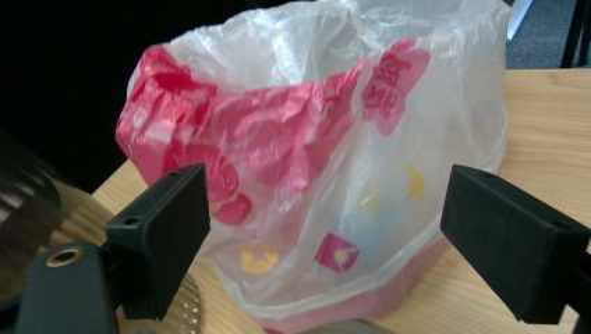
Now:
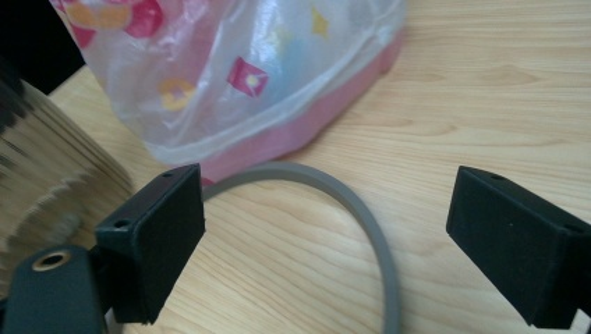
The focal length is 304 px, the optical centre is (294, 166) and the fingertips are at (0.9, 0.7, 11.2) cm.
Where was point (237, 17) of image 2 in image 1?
[328, 195]
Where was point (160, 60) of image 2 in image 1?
[245, 242]
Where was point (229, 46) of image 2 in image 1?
[318, 226]
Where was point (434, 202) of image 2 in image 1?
out of view
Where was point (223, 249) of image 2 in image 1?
out of view
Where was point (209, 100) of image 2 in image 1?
[293, 276]
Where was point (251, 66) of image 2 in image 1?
[341, 239]
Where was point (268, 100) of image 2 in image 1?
[357, 272]
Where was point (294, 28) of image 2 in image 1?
[389, 194]
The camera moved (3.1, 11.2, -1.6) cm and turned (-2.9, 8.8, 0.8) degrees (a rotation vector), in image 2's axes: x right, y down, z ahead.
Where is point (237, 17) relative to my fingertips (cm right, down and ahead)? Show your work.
In image 1: (328, 195)
Lens distortion: small
With the camera's turn undone = (328, 195) rotated by (2.9, -8.8, -0.8) degrees = (281, 179)
Disparity in y = 179 - 17 = 162 px
Pixels from centre = 179 - 166 = 13 px
Depth = (focal length × move down - pixels from centre × move ahead) / disparity = (304 × 11.2 - 13 × (-1.6)) / 162 = (3404.8 - (-20.8)) / 162 = 3425.6 / 162 = 21.1 cm
Right of the camera ≈ -4.0 cm
Down from the camera ≈ -10.5 cm
From the fingertips = (right, down, depth) - fingertips = (-4.0, -10.5, 21.1) - (0.9, 0.7, 11.2) = (-4.9, -11.2, 9.9) cm
Between the fingers? no
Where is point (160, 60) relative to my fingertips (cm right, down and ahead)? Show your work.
In image 1: (245, 242)
Lens distortion: small
With the camera's turn undone = (245, 242) rotated by (2.9, -8.8, -0.8) degrees = (197, 229)
Disparity in y = 229 - 60 = 169 px
Pixels from centre = 229 - 166 = 63 px
Depth = (focal length × move down - pixels from centre × move ahead) / disparity = (304 × 11.2 - 63 × (-1.6)) / 169 = (3404.8 - (-100.8)) / 169 = 3505.6 / 169 = 20.7 cm
Right of the camera = (x - centre x) × depth / focal length = (160 - 294) × 20.7 / 304 = -9.1 cm
Down from the camera = (y - centre y) × depth / focal length = (60 - 166) × 20.7 / 304 = -7.2 cm
From the fingertips = (right, down, depth) - fingertips = (-9.1, -7.2, 20.7) - (0.9, 0.7, 11.2) = (-10.0, -7.9, 9.5) cm
Between the fingers? no
